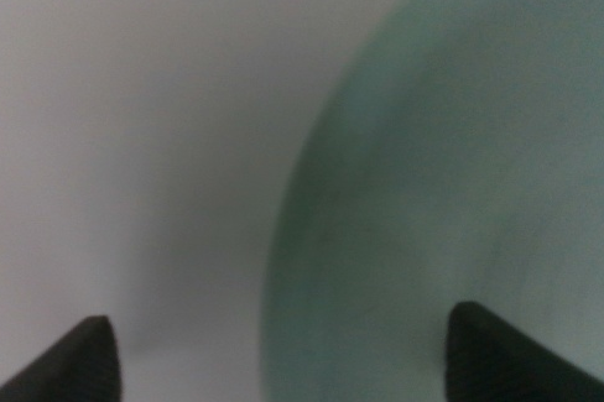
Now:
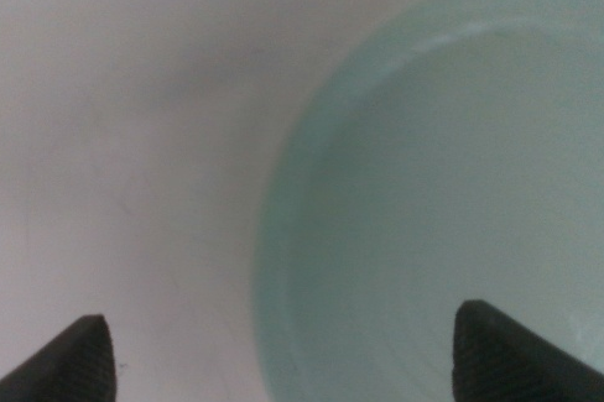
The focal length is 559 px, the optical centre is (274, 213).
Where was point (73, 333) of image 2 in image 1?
on the gripper
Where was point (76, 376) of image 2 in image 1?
on the gripper
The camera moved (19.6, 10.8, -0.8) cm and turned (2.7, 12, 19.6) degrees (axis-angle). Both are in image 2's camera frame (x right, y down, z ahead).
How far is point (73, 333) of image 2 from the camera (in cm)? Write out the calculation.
Same point in image 1: it moves with the camera, so can't triangulate
Depth by eye ≈ 10.6 cm
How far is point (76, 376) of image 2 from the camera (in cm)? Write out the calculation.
Same point in image 1: it moves with the camera, so can't triangulate
Depth by eye ≈ 9.8 cm
